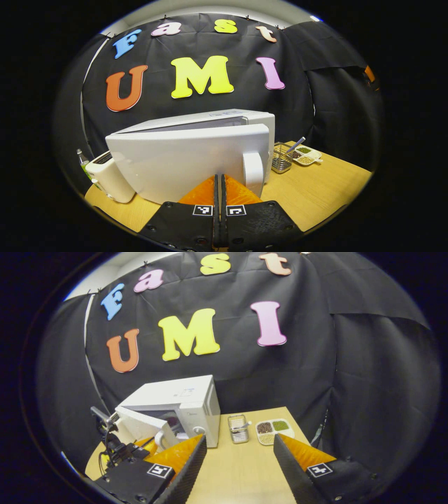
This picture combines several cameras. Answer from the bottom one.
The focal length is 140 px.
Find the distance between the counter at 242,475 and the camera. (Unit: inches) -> around 12.9 inches
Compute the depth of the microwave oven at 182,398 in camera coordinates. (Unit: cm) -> around 45.0 centimeters
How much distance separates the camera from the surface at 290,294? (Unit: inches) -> around 22.7 inches
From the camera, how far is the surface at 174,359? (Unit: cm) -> around 77.3 centimeters
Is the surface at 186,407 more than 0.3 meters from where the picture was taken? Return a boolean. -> true
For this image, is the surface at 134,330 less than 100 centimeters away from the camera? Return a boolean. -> true
